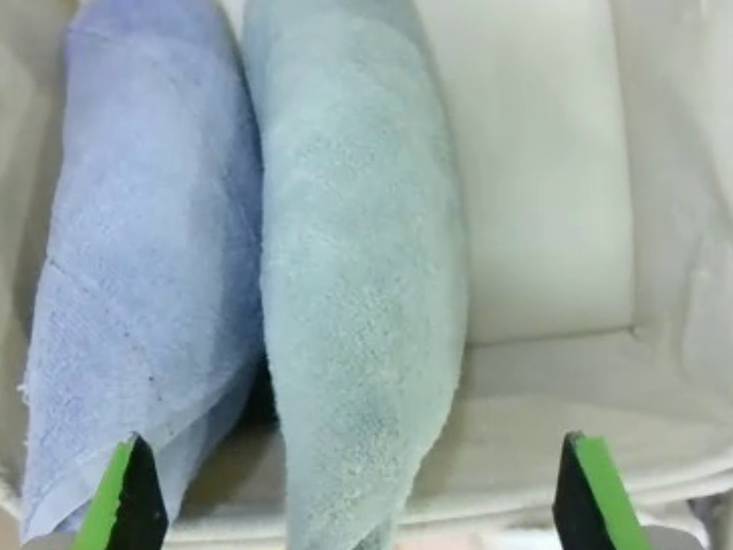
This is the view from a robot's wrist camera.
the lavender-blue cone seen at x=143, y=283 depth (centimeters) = 21.7
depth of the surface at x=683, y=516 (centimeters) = 23.9
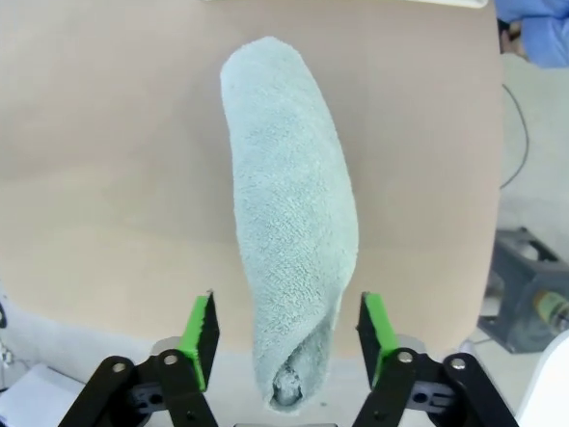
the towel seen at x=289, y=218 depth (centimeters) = 15.4
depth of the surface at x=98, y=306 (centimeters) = 35.7
